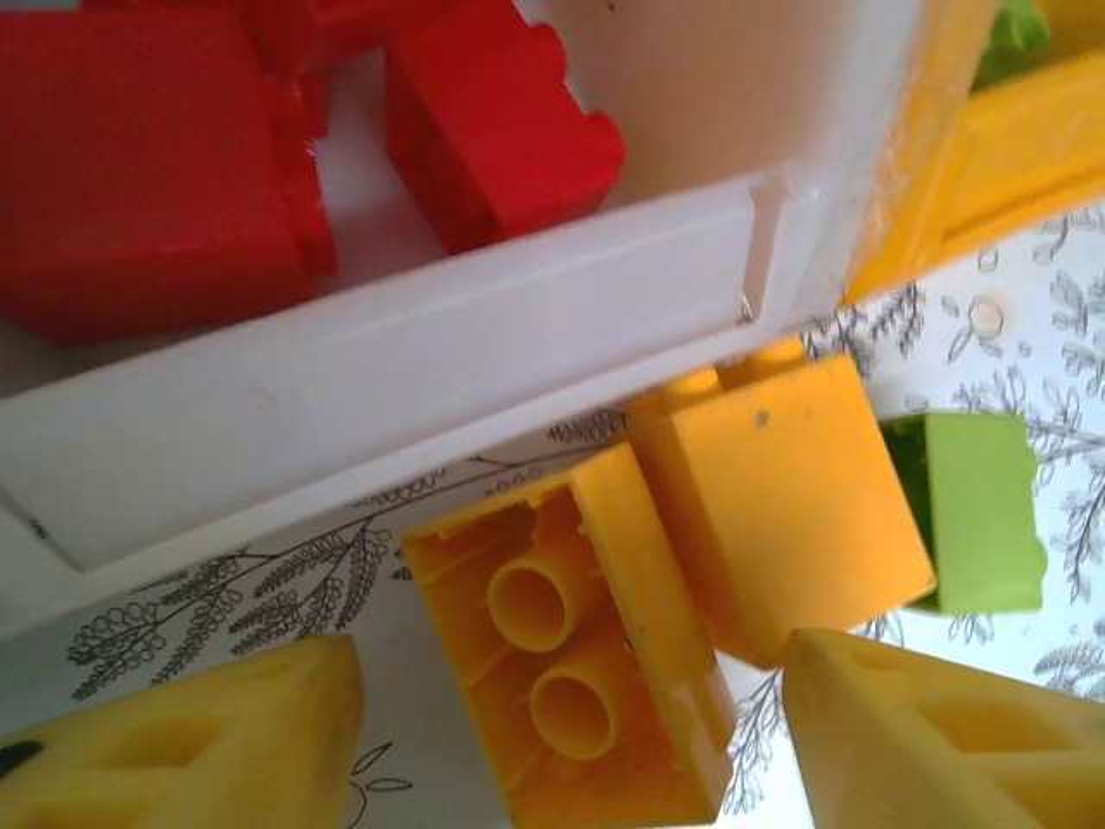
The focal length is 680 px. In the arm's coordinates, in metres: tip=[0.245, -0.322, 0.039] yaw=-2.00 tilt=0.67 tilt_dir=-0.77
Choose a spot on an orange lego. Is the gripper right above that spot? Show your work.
Orange lego: pixel (561, 608)
Where the gripper would land: (571, 661)
Error right in the picture ≈ -0.001 m
Error up in the picture ≈ 0.007 m
Picture right, in the arm's axes = (cos(yaw), sin(yaw)) = (cos(-2.00), sin(-2.00)) = (-0.416, -0.909)
Picture up, in the arm's axes = (-sin(yaw), cos(yaw)) = (0.909, -0.416)
Move = error right × picture right + error up × picture up = -0.001 × (-0.416, -0.909) + 0.007 × (0.909, -0.416) = (0.007, -0.002) m
Goal = tip + move = (0.245, -0.322) + (0.007, -0.002) = (0.252, -0.324) m
Length of the move = √(0.007² + (-0.002)²) = 0.007 m
Lined up (within 0.02 m)? 0.007 < 0.02, so yes
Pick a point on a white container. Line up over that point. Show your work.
White container: pixel (159, 458)
Where the gripper would land: (571, 661)
Error right in the picture ≈ -0.049 m
Error up in the picture ≈ 0.026 m
Picture right, in the arm's axes = (cos(yaw), sin(yaw)) = (cos(-2.00), sin(-2.00)) = (-0.416, -0.909)
Picture up, in the arm's axes = (-sin(yaw), cos(yaw)) = (0.909, -0.416)
Move = error right × picture right + error up × picture up = -0.049 × (-0.416, -0.909) + 0.026 × (0.909, -0.416) = (0.044, 0.034) m
Goal = tip + move = (0.245, -0.322) + (0.044, 0.034) = (0.289, -0.288) m
Length of the move = √(0.044² + 0.034²) = 0.056 m
Already lined up (within 0.02 m)? 0.056 ≥ 0.02, so no
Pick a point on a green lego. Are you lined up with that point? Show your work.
Green lego: pixel (964, 467)
Where the gripper would land: (571, 661)
Error right in the picture ≈ 0.060 m
Error up in the picture ≈ 0.027 m
Picture right, in the arm's axes = (cos(yaw), sin(yaw)) = (cos(-2.00), sin(-2.00)) = (-0.416, -0.909)
Picture up, in the arm's axes = (-sin(yaw), cos(yaw)) = (0.909, -0.416)
Move = error right × picture right + error up × picture up = 0.060 × (-0.416, -0.909) + 0.027 × (0.909, -0.416) = (0.000, -0.066) m
Goal = tip + move = (0.245, -0.322) + (0.000, -0.066) = (0.245, -0.388) m
Length of the move = √(0.000² + (-0.066)²) = 0.066 m
Lined up (within 0.02 m)? 0.066 ≥ 0.02, so no
